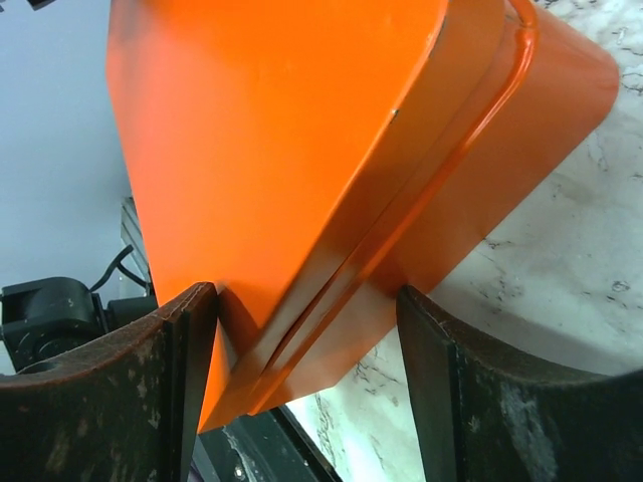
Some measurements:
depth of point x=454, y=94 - 3.3 inches
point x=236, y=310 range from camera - 5.2 inches
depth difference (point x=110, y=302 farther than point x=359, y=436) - 7.8 inches
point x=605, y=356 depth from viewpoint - 4.4 inches
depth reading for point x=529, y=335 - 5.1 inches
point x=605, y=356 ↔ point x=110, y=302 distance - 16.5 inches
